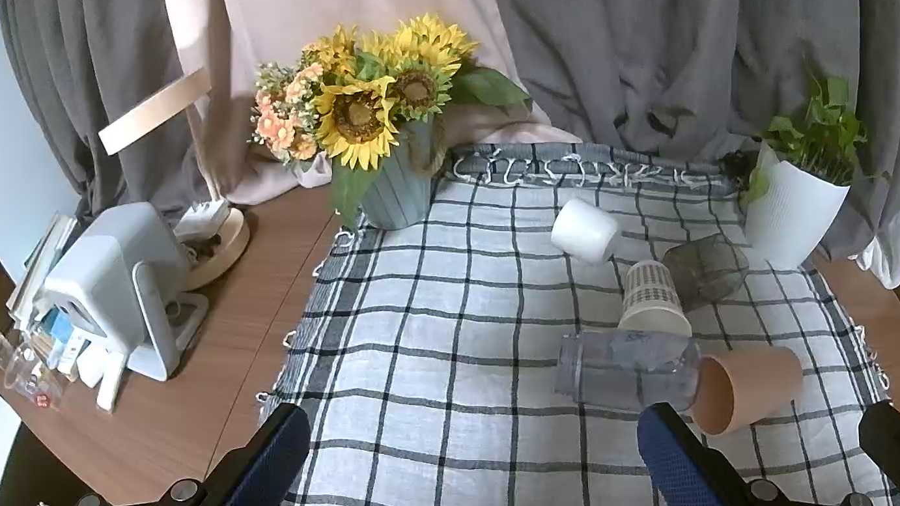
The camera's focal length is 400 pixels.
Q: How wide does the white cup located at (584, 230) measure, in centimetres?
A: 7.4 centimetres
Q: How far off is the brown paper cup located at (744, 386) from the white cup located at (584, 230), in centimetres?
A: 24.2 centimetres
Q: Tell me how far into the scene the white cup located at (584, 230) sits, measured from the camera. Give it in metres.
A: 0.433 metres
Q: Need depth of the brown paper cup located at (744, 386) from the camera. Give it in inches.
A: 10.3 inches
